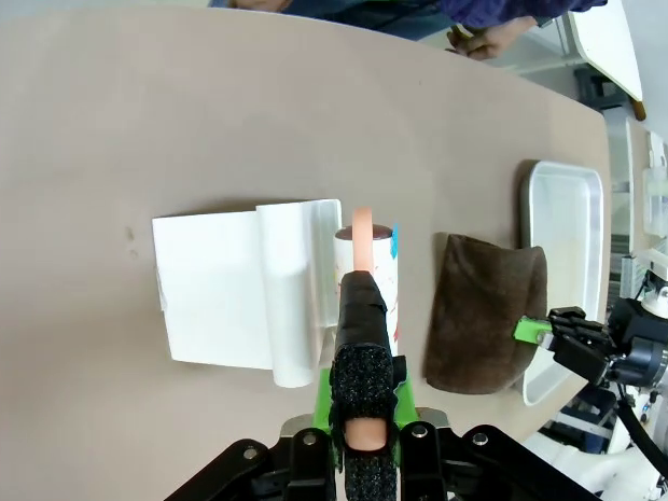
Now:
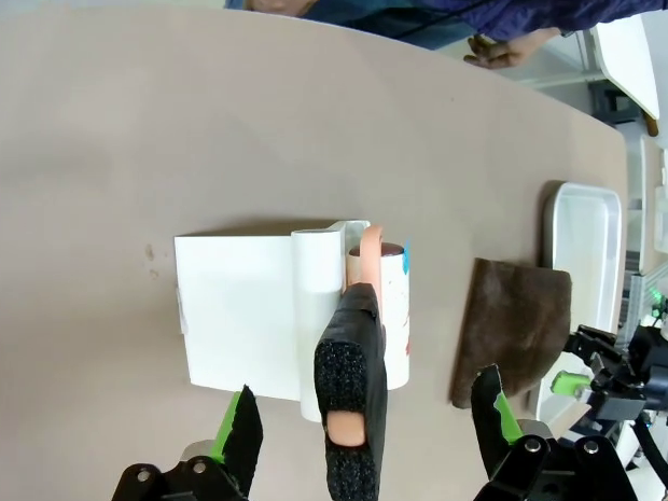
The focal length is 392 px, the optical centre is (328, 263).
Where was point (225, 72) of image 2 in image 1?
[197, 65]
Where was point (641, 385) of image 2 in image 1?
[623, 356]
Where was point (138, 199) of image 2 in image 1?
[117, 186]
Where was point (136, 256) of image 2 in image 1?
[117, 239]
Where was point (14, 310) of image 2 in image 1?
[5, 295]
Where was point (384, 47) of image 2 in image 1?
[350, 35]
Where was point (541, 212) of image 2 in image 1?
[517, 191]
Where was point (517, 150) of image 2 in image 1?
[490, 130]
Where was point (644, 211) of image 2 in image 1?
[632, 194]
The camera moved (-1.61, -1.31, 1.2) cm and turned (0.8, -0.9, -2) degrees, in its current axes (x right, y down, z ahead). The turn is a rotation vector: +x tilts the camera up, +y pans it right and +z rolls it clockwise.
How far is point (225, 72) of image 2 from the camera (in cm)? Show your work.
Same point in image 1: (197, 65)
Lens distortion: too large to triangulate
Depth by eye ~ 24.0 cm
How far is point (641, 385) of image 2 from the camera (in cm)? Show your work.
Same point in image 1: (623, 356)
Lens distortion: too large to triangulate
Depth by eye ~ 29.6 cm
